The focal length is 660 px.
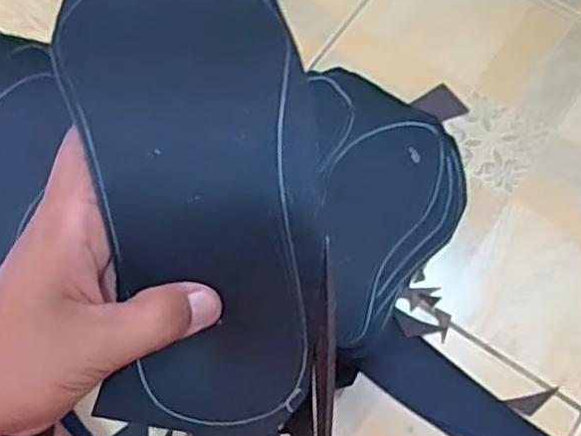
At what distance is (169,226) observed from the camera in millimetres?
260

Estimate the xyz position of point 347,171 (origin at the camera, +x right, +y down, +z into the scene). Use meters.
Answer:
(0.049, -0.041, 0.655)

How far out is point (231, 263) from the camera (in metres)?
0.267

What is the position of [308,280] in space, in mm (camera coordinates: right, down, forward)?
(6, 26, 266)

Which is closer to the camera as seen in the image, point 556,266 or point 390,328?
point 390,328

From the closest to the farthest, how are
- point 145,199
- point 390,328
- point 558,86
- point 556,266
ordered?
point 145,199 → point 390,328 → point 556,266 → point 558,86

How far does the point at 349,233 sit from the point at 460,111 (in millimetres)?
216

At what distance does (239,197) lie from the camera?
0.263 meters

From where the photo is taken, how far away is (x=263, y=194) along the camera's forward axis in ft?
0.867

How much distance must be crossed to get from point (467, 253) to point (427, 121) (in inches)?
5.25

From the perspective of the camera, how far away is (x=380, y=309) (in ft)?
1.972

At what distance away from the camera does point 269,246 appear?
266 millimetres

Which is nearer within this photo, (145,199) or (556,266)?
(145,199)

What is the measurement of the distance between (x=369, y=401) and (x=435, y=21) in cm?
43.7

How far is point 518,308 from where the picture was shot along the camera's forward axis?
26.36 inches

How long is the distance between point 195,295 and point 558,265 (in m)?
0.528

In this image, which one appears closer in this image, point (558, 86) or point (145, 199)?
point (145, 199)

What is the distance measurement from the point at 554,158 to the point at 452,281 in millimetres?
183

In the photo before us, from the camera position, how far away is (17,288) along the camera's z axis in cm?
23.7

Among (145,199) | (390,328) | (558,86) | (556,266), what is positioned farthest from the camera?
(558,86)

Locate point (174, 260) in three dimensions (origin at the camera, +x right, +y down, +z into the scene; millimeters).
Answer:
(-48, 18, 264)

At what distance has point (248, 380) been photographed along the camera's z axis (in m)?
0.267
